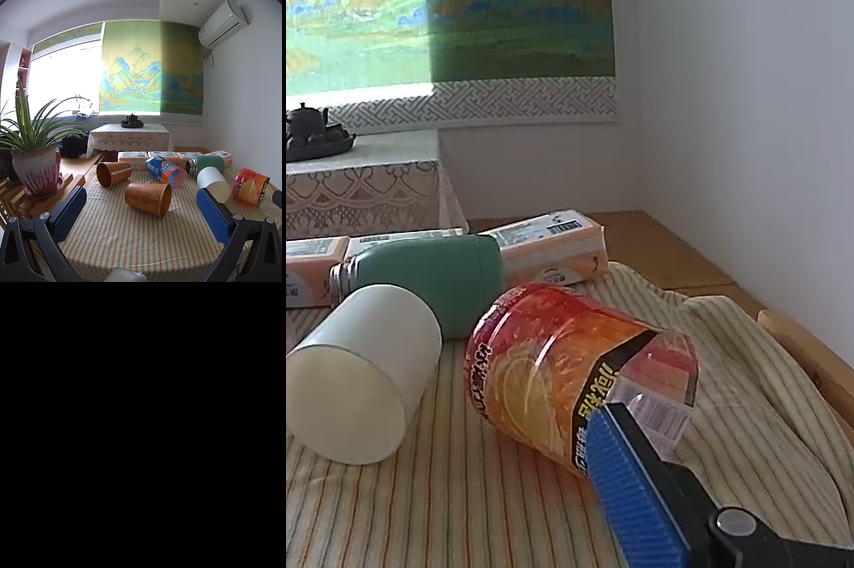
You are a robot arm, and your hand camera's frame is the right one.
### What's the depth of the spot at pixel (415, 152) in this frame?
Estimated at 1224 mm.

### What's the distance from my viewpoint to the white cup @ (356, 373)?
I'd say 249 mm.

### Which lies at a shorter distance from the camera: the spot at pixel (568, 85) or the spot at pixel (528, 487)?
Going with the spot at pixel (528, 487).

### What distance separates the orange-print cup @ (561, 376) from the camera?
I'd say 242 mm.

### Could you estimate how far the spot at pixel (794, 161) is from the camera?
Approximately 1095 mm.

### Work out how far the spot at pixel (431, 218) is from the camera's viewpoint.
It's roughly 1131 mm from the lens.

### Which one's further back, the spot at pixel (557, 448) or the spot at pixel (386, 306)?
The spot at pixel (386, 306) sits farther back.

